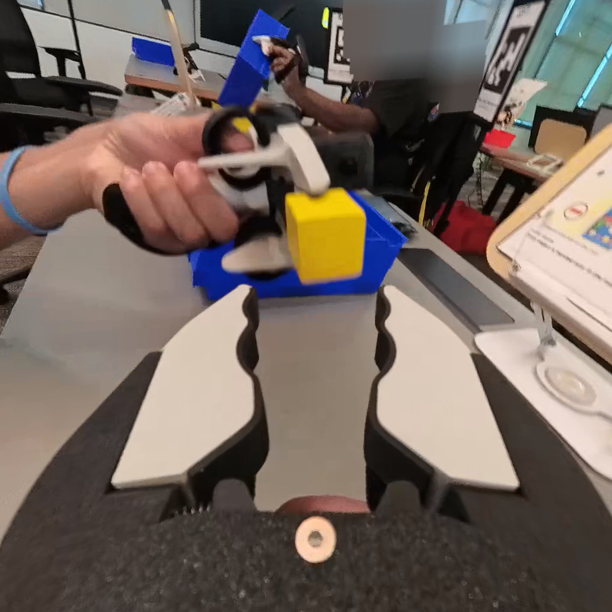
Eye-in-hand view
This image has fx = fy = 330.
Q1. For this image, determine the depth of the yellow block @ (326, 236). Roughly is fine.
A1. The yellow block @ (326, 236) sits about 14 cm away.

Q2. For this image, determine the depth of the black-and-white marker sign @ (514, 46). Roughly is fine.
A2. The black-and-white marker sign @ (514, 46) sits about 90 cm away.

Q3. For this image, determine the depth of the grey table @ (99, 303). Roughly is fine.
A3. The grey table @ (99, 303) sits about 40 cm away.

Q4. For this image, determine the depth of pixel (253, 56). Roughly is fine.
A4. Pixel (253, 56) sits about 83 cm away.

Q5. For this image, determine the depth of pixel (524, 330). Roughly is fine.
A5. Pixel (524, 330) sits about 52 cm away.

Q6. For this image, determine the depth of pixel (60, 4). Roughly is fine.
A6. Pixel (60, 4) sits about 351 cm away.

